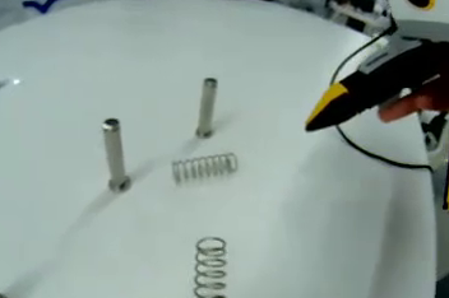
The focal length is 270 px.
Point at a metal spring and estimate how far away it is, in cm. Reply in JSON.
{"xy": [202, 167], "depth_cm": 22.7}
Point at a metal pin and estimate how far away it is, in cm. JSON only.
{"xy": [119, 180], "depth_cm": 19.5}
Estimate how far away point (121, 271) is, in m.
0.157
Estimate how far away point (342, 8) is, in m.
4.077
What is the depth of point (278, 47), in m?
0.540
